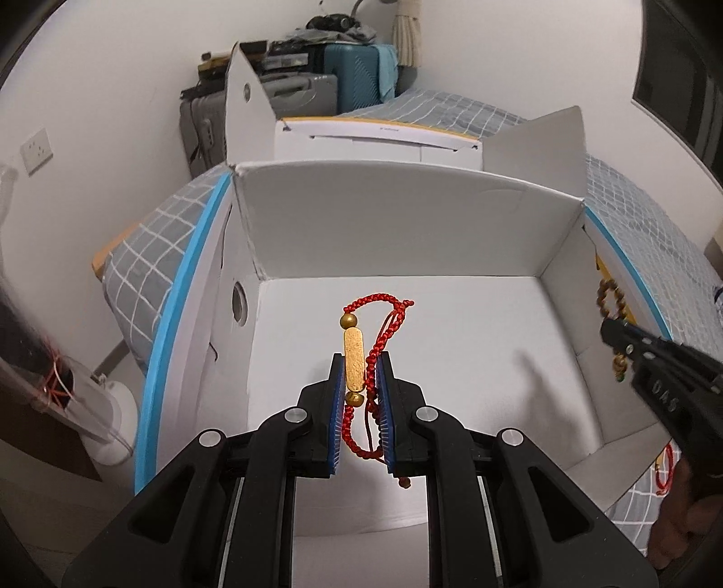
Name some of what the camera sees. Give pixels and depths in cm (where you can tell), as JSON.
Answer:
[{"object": "red cord bracelet", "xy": [375, 316]}, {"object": "open white cardboard box", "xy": [407, 221], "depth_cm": 22.3}]

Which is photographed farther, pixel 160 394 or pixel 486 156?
pixel 486 156

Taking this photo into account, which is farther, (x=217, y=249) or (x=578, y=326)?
(x=578, y=326)

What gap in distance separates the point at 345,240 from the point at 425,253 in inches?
3.01

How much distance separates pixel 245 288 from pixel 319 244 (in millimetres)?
73

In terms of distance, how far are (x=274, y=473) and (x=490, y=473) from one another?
5.5 centimetres

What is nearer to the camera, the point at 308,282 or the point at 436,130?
the point at 308,282

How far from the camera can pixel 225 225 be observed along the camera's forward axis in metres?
0.158

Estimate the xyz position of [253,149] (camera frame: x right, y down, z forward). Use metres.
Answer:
(-0.102, -0.142, 0.228)

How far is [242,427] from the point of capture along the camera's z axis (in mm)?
169

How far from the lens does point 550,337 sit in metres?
0.244

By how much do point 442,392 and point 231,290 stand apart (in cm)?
17.6

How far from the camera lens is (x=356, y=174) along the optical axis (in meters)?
0.185

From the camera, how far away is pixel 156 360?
8.4 centimetres

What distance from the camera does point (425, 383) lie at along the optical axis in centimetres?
21.0

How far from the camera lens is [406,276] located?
277 mm

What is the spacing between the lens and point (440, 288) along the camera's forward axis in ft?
0.891

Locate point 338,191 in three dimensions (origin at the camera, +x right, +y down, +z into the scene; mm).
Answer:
(-16, -78, 195)
